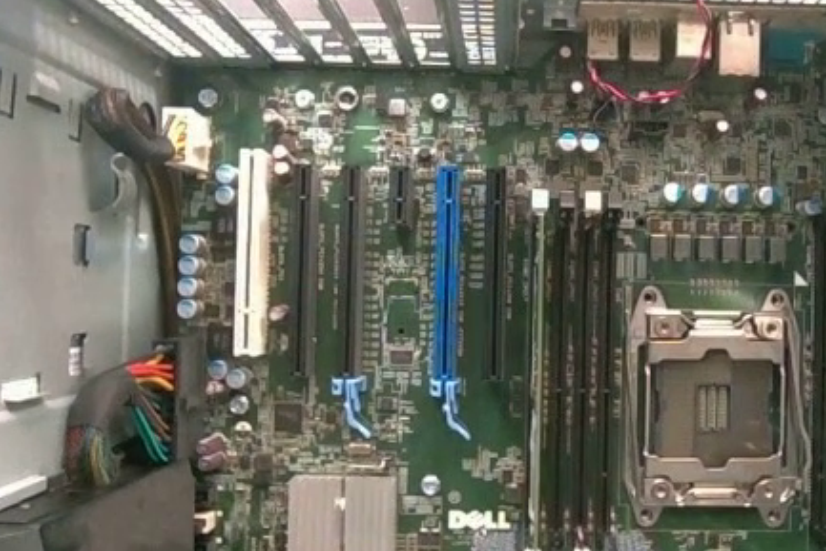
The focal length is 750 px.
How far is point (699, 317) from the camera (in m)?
0.323
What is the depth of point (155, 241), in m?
0.317
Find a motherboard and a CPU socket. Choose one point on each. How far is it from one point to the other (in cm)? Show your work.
Motherboard: pixel (525, 317), depth ≈ 32.5 cm
CPU socket: pixel (716, 435), depth ≈ 32.4 cm
Difference in the image plane ≈ 9.7 cm
Depth difference = 32.5 − 32.4 = 0.1 cm
Total distance = √(difference in the image plane² + depth difference²) = √(9.7² + 0.1²) = 9.7 cm
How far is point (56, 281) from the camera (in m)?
0.248
